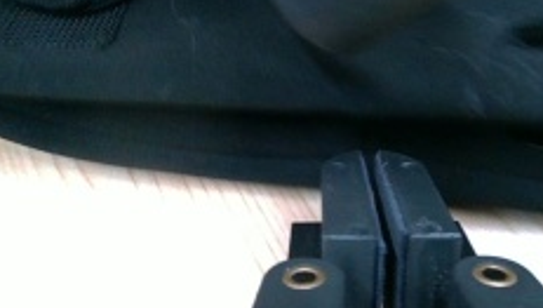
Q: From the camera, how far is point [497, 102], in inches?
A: That's 3.4 in.
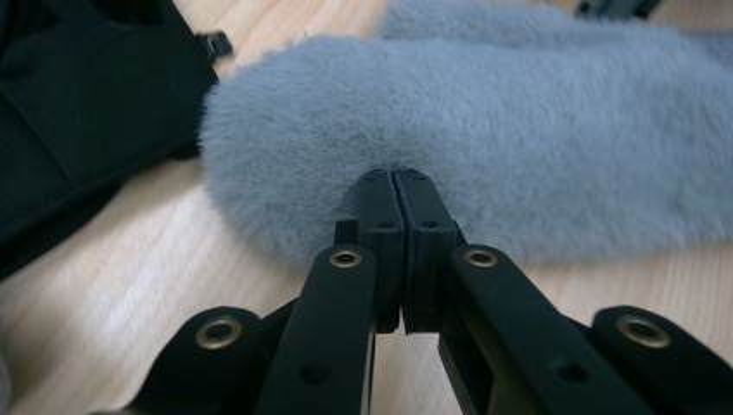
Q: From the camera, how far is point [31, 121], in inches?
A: That's 4.3 in.
